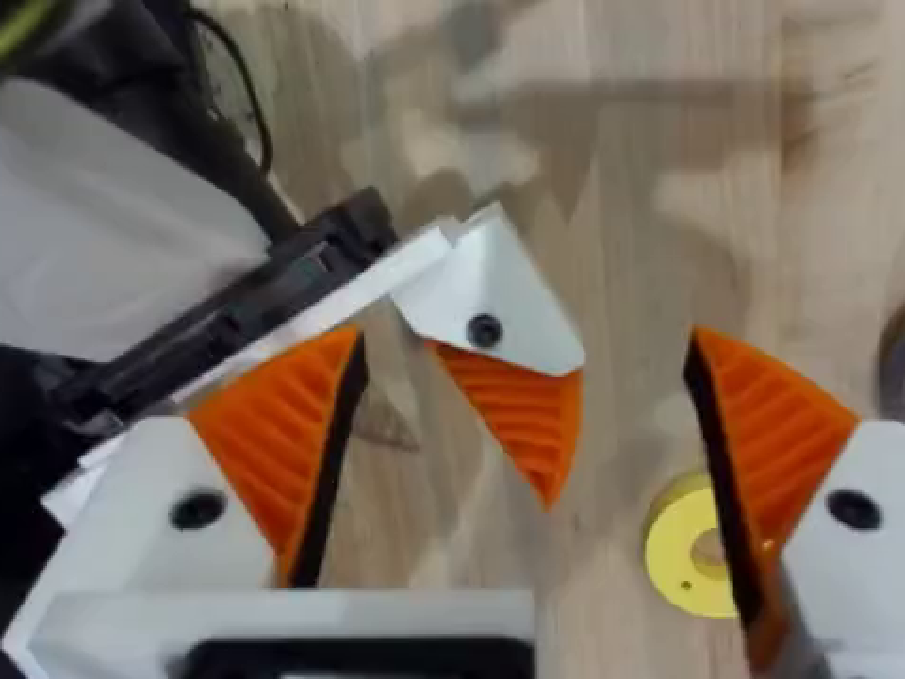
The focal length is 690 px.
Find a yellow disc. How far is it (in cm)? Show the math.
Pixel: (691, 578)
Edge pixels: (670, 486), (696, 614)
Apparent span = √((696 − 670)² + (614 − 486)²) = 131 px
True span ≈ 8.1 cm
Distance = focal length × true span / apparent span = 690 × 8.1 / 131 = 42.7 cm
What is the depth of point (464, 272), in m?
0.200
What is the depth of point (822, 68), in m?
0.334
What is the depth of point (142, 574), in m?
0.106
